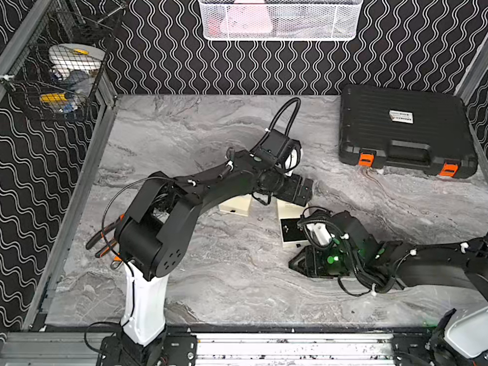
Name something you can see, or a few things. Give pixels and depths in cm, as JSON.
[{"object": "black wire corner basket", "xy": [55, 69], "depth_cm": 84.5}, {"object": "pink triangular card", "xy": [250, 15], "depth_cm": 87.8}, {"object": "black plastic tool case", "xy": [379, 128], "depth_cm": 106.5}]
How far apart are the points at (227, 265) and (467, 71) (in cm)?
95.6
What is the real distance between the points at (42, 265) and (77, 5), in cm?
68.4
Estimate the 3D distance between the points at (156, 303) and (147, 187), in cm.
21.3
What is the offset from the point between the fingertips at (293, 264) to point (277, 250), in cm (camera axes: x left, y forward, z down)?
3.6, 3.4, -2.3
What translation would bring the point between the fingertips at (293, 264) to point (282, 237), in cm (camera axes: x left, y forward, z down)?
2.3, 2.9, -5.7
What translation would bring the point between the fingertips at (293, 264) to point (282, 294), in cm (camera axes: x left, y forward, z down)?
2.6, -2.7, 5.8
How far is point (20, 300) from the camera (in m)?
0.826
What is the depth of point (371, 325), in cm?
80.3
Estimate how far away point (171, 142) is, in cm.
112.0
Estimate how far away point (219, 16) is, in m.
0.887
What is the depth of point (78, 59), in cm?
81.7
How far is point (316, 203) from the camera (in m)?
0.997
